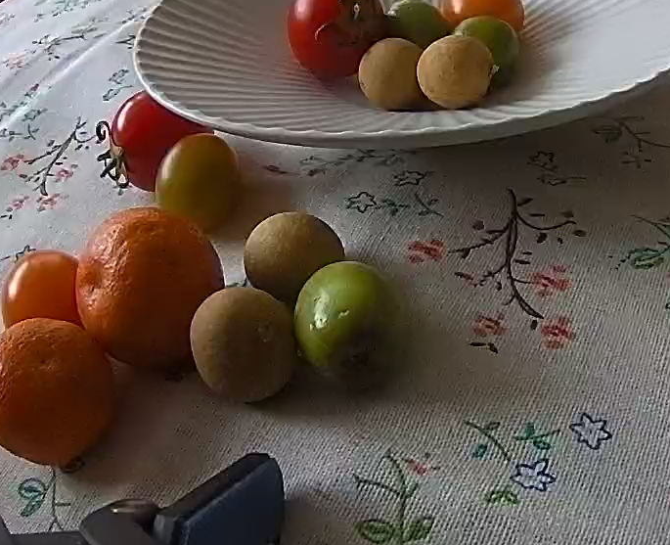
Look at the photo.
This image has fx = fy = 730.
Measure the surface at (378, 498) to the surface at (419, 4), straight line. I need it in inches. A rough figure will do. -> Around 7 inches.
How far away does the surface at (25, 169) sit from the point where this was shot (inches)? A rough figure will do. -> Its depth is about 11 inches.
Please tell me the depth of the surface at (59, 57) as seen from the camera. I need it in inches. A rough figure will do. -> It's 14 inches away.
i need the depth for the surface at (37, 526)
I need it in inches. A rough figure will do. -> Looks like 6 inches.
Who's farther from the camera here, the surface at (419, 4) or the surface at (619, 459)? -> The surface at (419, 4) is further away.
